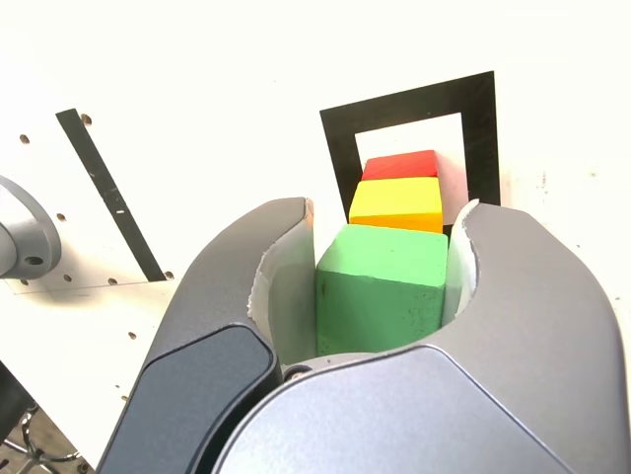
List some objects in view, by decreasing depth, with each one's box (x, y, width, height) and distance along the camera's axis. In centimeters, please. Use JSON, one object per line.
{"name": "red block", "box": [362, 150, 76, 31], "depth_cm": 21.5}
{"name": "yellow block", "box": [349, 177, 94, 56], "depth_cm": 17.3}

